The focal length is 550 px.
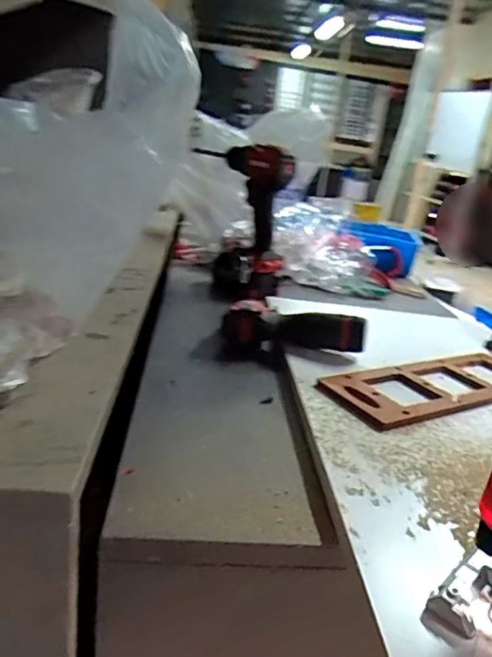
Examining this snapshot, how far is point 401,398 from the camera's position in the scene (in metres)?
0.62

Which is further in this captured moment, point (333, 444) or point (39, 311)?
point (333, 444)

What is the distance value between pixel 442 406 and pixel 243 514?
0.943 ft

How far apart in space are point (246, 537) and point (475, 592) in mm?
160

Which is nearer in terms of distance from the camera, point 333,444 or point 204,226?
point 333,444

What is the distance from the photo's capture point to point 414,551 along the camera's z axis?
0.38 meters

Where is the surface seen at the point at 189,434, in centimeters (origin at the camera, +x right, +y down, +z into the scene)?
(-5.4, 10.2, 53.1)

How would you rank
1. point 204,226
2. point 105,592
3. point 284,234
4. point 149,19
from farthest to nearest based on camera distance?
point 204,226
point 284,234
point 105,592
point 149,19

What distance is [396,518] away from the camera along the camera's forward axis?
413 mm

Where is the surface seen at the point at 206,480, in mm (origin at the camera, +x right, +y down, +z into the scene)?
(-33, 128, 462)

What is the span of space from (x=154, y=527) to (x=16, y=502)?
0.14m

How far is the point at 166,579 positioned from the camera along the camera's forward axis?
1.325 ft

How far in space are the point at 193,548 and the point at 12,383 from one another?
0.17 m

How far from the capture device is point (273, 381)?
0.65 meters

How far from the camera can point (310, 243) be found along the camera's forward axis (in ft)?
3.66

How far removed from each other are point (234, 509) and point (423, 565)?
0.15m

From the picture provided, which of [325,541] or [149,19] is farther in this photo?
[325,541]

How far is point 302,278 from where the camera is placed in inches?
42.17

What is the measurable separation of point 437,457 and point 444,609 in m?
0.20

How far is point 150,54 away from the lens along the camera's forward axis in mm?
263

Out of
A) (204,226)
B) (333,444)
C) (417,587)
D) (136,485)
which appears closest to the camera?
(417,587)

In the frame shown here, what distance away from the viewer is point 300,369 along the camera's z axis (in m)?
0.66

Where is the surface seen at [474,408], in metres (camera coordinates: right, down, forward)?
(0.261, 0.091, 0.613)
